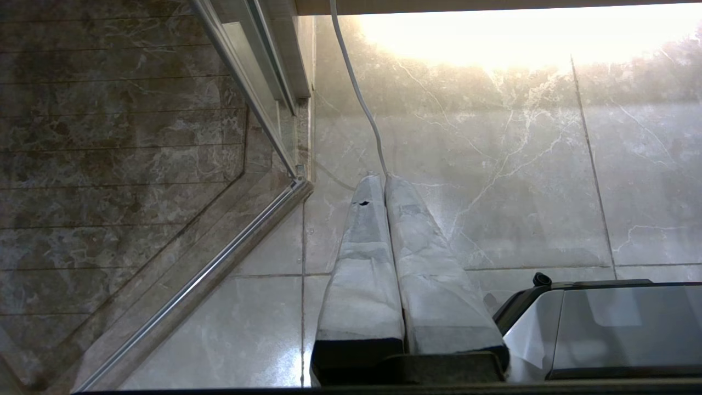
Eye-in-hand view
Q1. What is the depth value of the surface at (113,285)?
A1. Approx. 62.1 cm.

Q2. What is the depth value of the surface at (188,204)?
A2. Approx. 65.6 cm.

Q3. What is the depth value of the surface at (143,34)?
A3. Approx. 75.6 cm.

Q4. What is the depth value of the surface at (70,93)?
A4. Approx. 72.6 cm.

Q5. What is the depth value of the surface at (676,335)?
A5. Approx. 38.1 cm.

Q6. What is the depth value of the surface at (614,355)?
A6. Approx. 37.9 cm.

